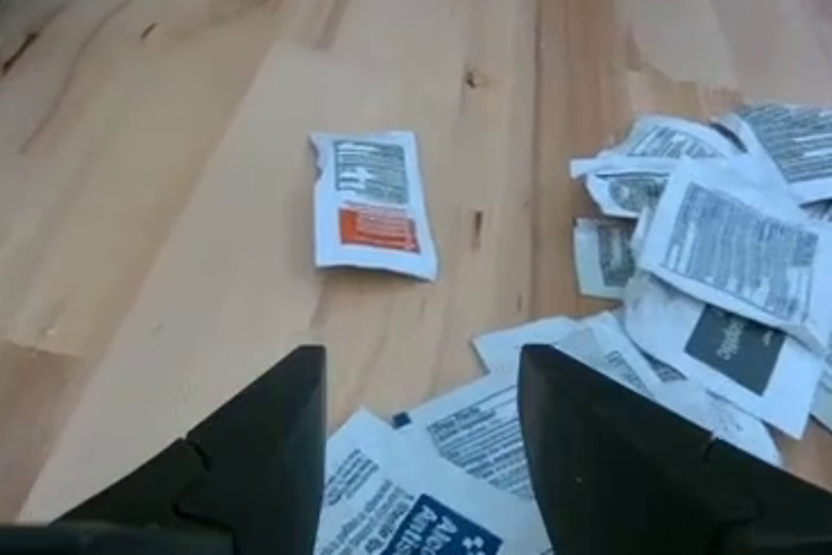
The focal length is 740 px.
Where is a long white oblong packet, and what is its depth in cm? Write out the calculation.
Pixel: (372, 225)
Opposite edges: (316, 209), (425, 205)
Size in pixels = sqrt((425 - 316)**2 + (209 - 205)**2) = 109 px
True size ~ 3.2 cm
Distance = focal length * true size / size in pixels = 740 * 3.2 / 109 = 21.7 cm
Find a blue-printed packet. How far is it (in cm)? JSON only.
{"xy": [429, 540], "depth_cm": 14.0}
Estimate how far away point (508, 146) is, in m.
0.240
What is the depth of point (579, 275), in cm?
20.1
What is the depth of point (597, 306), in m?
0.194
